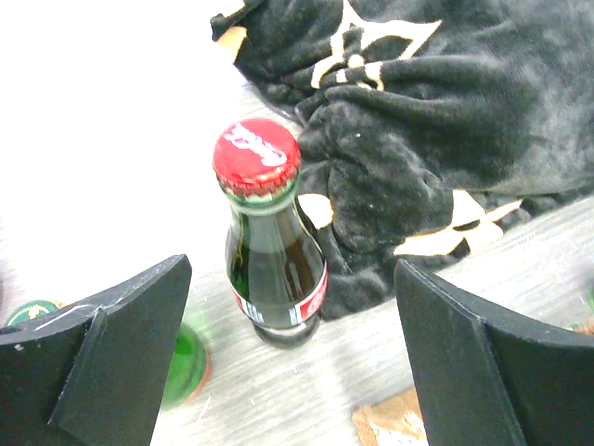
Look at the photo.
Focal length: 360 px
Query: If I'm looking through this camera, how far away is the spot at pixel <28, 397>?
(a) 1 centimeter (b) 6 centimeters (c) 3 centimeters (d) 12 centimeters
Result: b
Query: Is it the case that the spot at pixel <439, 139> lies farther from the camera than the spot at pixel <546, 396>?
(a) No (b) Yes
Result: b
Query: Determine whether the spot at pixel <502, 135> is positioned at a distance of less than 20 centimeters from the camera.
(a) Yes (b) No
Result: b
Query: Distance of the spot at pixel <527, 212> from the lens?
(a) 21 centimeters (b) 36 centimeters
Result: b
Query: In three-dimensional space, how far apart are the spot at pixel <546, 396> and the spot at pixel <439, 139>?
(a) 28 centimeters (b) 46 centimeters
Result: a
